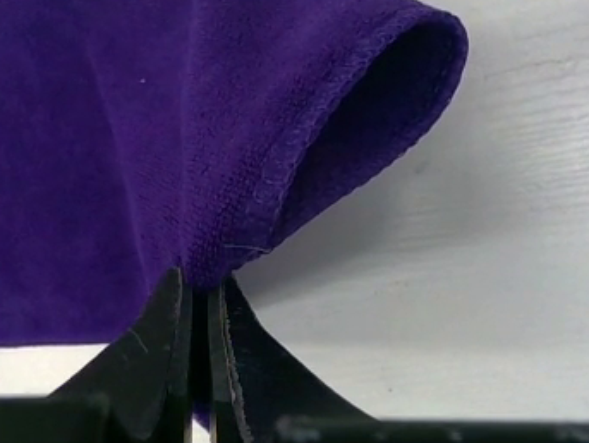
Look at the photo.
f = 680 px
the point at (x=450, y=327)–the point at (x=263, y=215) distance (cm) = 13.6
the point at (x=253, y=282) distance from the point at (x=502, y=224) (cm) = 9.3
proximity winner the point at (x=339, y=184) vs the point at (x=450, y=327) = point at (x=339, y=184)
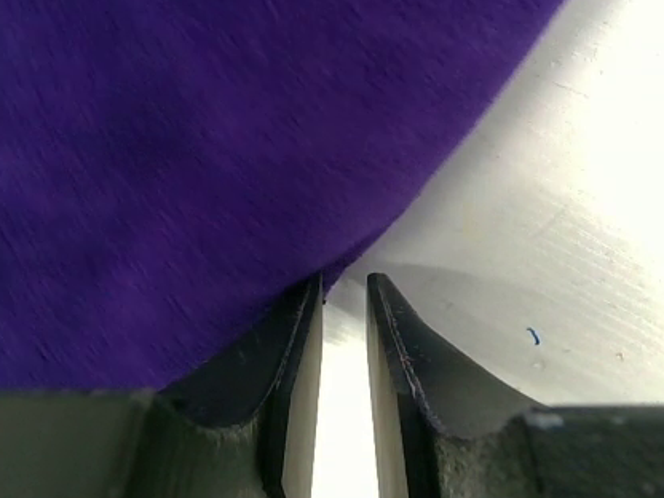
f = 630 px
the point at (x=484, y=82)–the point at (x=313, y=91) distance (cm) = 3.0
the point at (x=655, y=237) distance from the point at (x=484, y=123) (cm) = 4.3
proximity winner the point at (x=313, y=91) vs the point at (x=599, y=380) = point at (x=313, y=91)
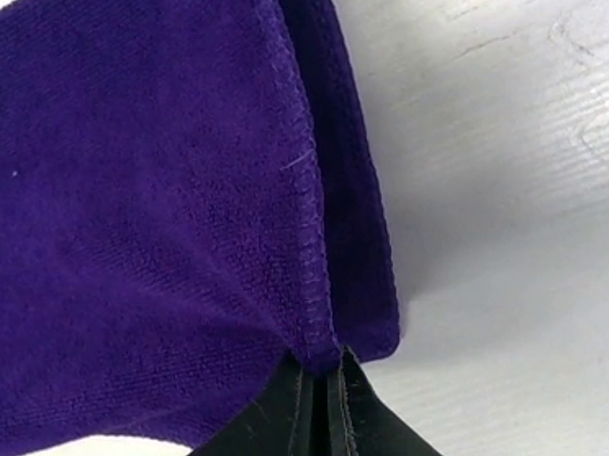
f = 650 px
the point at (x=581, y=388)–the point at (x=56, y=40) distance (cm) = 17.5
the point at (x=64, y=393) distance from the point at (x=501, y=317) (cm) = 14.3
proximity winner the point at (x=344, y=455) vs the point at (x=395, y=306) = point at (x=344, y=455)
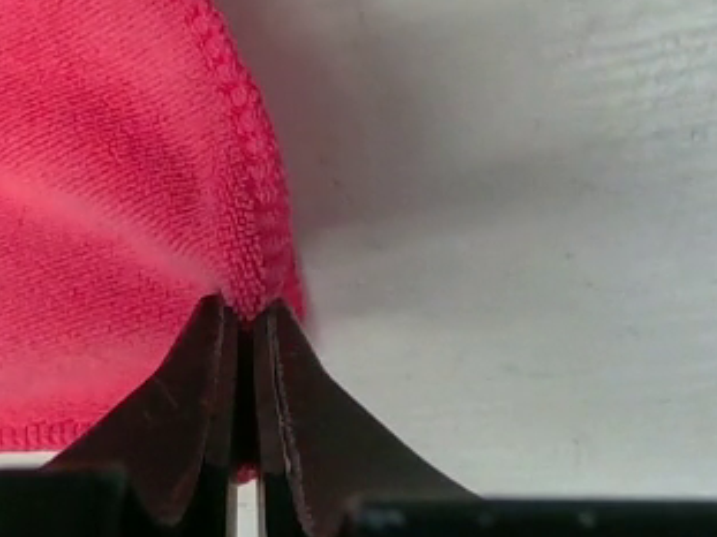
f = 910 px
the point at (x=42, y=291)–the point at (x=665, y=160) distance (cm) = 12.3
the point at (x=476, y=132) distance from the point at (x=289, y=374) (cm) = 7.2
